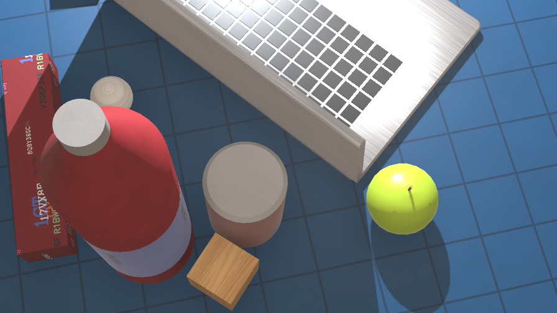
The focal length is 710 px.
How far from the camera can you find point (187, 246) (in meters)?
0.660

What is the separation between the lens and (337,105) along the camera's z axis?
74.5 centimetres

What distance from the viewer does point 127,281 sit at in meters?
0.690

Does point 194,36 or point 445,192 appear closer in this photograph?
point 194,36

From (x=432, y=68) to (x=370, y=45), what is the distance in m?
0.072

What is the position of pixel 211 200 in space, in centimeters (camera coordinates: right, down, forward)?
(-5.7, 3.8, 60.7)

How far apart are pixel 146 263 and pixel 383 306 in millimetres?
240

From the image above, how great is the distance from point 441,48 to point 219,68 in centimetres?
25.7

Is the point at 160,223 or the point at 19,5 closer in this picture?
the point at 160,223

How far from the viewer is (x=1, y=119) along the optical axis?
739 mm

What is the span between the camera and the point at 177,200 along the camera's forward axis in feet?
1.787

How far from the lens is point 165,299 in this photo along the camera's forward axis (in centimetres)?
68.5

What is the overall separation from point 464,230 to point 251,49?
0.955 feet

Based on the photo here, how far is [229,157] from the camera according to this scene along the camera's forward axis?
2.031 feet

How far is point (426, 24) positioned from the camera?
2.566 ft

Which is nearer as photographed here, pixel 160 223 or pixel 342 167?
pixel 160 223

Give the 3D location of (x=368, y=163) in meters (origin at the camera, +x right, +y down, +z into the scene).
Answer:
(0.092, 0.007, 0.726)
